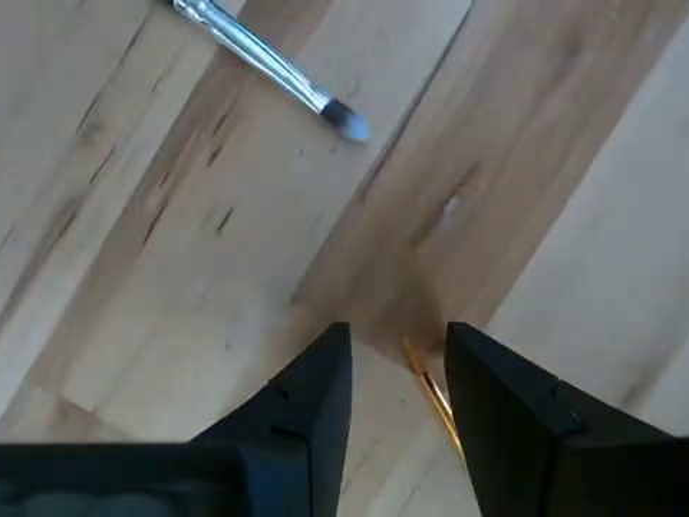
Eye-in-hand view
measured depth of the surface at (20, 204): 10.9cm
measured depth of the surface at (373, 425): 11.3cm
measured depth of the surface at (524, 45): 10.6cm
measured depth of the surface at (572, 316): 11.0cm
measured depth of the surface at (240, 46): 10.4cm
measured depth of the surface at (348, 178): 10.8cm
